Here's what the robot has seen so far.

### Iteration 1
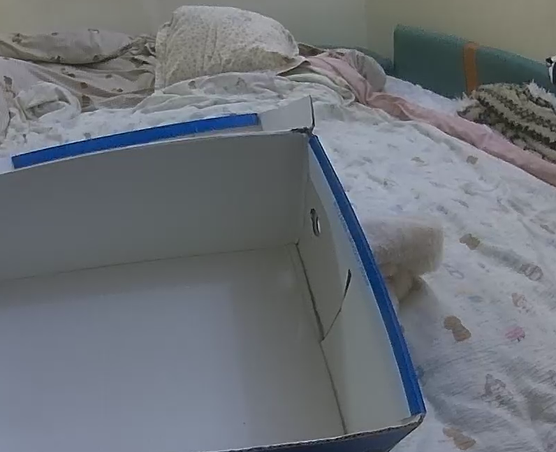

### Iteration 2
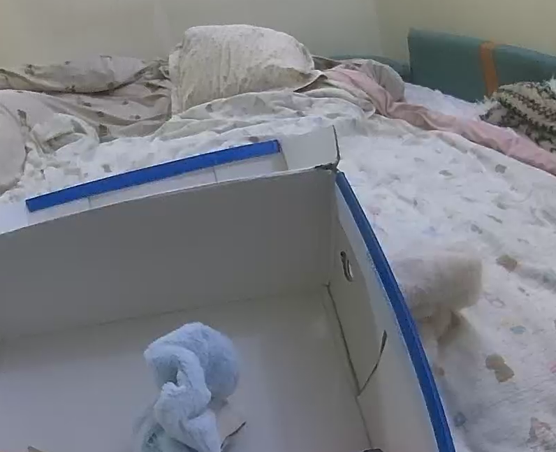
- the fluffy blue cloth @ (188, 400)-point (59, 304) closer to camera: the fluffy blue cloth @ (188, 400)
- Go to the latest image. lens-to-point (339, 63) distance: 1.282 metres
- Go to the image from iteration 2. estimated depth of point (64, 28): 1.430 metres
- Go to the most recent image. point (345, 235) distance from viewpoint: 0.309 metres
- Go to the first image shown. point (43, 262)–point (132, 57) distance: 1.292 metres
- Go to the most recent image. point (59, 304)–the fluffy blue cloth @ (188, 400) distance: 0.202 metres
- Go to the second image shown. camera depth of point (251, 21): 1.649 metres
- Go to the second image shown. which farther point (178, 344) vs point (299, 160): point (299, 160)
